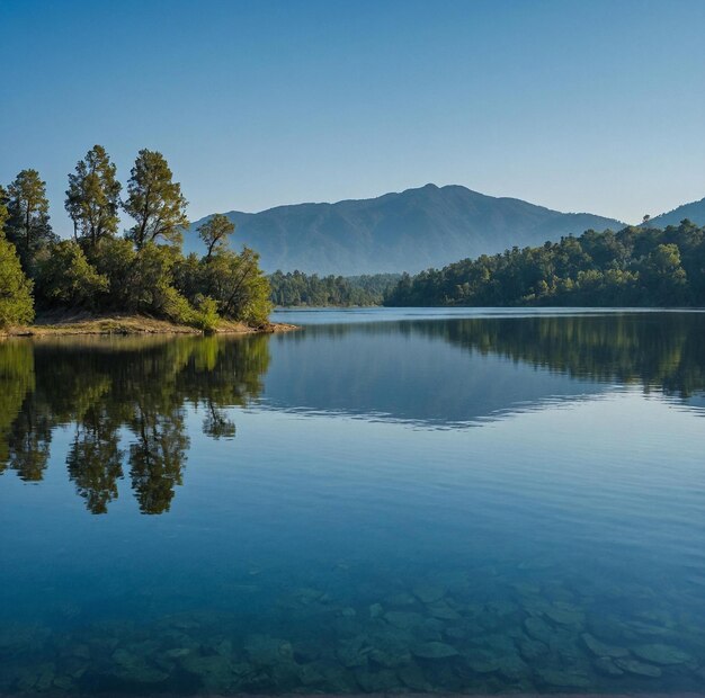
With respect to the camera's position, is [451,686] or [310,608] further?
[310,608]

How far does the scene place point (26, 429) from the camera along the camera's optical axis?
26.6 m

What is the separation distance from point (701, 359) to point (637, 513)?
40.6 metres

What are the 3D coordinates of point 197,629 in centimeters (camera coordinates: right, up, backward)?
(-231, -418, -1062)

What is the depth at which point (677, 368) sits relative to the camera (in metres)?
47.0

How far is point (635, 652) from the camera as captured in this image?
984 centimetres

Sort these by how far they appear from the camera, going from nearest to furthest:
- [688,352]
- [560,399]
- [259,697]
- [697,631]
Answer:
1. [259,697]
2. [697,631]
3. [560,399]
4. [688,352]

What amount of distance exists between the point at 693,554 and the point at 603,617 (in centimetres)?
370

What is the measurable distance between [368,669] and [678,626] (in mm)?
4760

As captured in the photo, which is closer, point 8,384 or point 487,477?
point 487,477

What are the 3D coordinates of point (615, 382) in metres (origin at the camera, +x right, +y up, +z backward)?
(15.08, -1.91, -40.94)

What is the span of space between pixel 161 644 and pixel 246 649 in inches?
48.7

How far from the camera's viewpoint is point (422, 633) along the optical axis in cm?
1047

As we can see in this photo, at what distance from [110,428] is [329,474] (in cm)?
1049

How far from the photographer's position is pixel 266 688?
905cm

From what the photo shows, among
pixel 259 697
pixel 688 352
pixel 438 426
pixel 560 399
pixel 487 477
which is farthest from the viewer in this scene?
pixel 688 352

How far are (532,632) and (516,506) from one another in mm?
6572

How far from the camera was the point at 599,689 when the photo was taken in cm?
897

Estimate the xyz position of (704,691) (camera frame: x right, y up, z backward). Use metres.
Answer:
(4.36, -4.25, -8.84)

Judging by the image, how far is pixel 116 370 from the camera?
4688cm

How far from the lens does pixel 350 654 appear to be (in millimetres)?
9859

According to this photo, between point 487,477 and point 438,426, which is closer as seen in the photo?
point 487,477

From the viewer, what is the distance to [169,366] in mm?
50906
